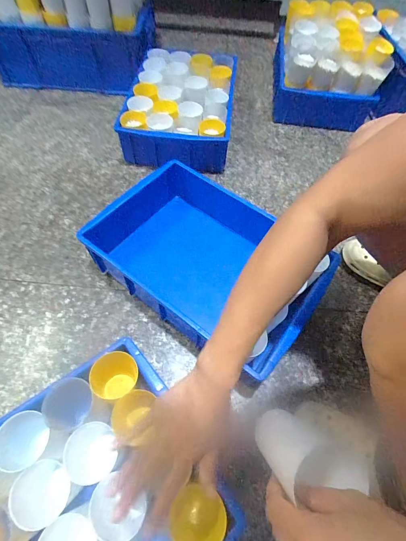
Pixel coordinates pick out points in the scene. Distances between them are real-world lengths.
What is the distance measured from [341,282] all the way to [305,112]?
52.6 centimetres

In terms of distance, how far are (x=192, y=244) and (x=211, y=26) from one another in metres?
1.08

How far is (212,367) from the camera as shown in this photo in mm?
316

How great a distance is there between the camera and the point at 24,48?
75.9 cm

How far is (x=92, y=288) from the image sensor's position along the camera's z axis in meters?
0.56

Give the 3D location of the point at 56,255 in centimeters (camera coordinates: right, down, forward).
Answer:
(-31.1, -3.2, 59.5)

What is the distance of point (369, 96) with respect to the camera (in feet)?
2.49

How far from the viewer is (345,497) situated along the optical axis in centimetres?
21.1

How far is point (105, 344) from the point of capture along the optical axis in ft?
1.69

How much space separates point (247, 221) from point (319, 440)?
434mm

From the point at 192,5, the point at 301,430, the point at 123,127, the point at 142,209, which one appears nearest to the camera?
the point at 301,430

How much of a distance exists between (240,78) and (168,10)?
16.77 inches

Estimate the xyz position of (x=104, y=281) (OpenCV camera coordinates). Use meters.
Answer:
(-0.202, 0.023, 0.572)

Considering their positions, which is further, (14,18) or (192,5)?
(192,5)

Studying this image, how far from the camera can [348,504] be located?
0.670 feet

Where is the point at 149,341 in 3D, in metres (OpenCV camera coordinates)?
(-0.098, 0.130, 0.517)

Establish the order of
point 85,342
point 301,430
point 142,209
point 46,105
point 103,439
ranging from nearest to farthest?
point 301,430, point 103,439, point 85,342, point 142,209, point 46,105

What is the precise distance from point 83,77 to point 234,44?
615 mm

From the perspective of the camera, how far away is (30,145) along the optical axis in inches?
29.18

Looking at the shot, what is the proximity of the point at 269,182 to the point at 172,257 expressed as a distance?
343mm

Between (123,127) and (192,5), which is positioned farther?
(192,5)

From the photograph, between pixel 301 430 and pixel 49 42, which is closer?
pixel 301 430

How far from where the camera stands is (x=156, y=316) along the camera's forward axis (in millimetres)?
541
